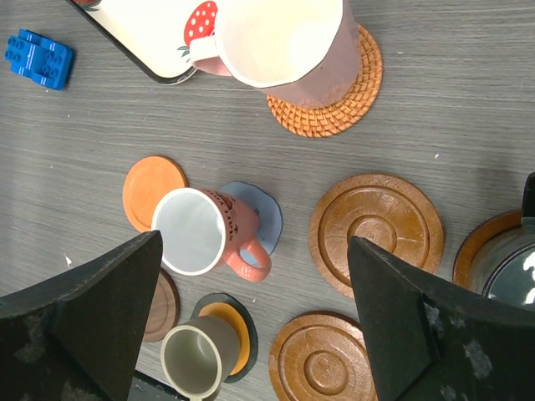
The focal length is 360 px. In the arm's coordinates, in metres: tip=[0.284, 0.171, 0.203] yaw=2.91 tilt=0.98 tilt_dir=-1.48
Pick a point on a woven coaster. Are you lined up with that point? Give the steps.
Woven coaster: pixel (323, 121)
Where the gripper would land if it went straight down: (347, 226)
Offset right in the picture ~ -0.018 m
Offset up in the picture ~ 0.092 m
Picture right, in the arm's axes = (cos(yaw), sin(yaw)) = (cos(2.91), sin(2.91)) = (-0.973, 0.230)
Picture up, in the arm's axes = (-sin(yaw), cos(yaw)) = (-0.230, -0.973)
Move = offset right * picture right + offset up * picture up = -0.018 * (-0.973, 0.230) + 0.092 * (-0.230, -0.973) = (-0.004, -0.094) m
Target = tip + move = (0.284, 0.171) + (-0.004, -0.094) = (0.280, 0.077) m
Distance to move = sqrt((-0.004)**2 + (-0.094)**2) = 0.094 m
Lined up (within 0.02 m)? 0.094 >= 0.02, so no
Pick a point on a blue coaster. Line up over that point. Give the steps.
Blue coaster: pixel (267, 238)
Where the gripper would land if it went straight down: (347, 226)
Offset right in the picture ~ -0.074 m
Offset up in the picture ~ -0.013 m
Picture right, in the arm's axes = (cos(yaw), sin(yaw)) = (cos(2.91), sin(2.91)) = (-0.973, 0.230)
Picture up, in the arm's axes = (-sin(yaw), cos(yaw)) = (-0.230, -0.973)
Move = offset right * picture right + offset up * picture up = -0.074 * (-0.973, 0.230) + (-0.013) * (-0.230, -0.973) = (0.075, -0.004) m
Target = tip + move = (0.284, 0.171) + (0.075, -0.004) = (0.359, 0.167) m
Distance to move = sqrt(0.075**2 + (-0.004)**2) = 0.075 m
Lined up already (within 0.02 m)? 0.075 >= 0.02, so no
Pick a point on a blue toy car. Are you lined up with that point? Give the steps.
Blue toy car: pixel (38, 56)
Where the gripper would land if it went straight down: (347, 226)
Offset right in the picture ~ -0.369 m
Offset up in the picture ~ 0.204 m
Picture right, in the arm's axes = (cos(yaw), sin(yaw)) = (cos(2.91), sin(2.91)) = (-0.973, 0.230)
Picture up, in the arm's axes = (-sin(yaw), cos(yaw)) = (-0.230, -0.973)
Move = offset right * picture right + offset up * picture up = -0.369 * (-0.973, 0.230) + 0.204 * (-0.230, -0.973) = (0.312, -0.283) m
Target = tip + move = (0.284, 0.171) + (0.312, -0.283) = (0.596, -0.112) m
Distance to move = sqrt(0.312**2 + (-0.283)**2) = 0.421 m
Lined up (within 0.02 m)? 0.421 >= 0.02, so no
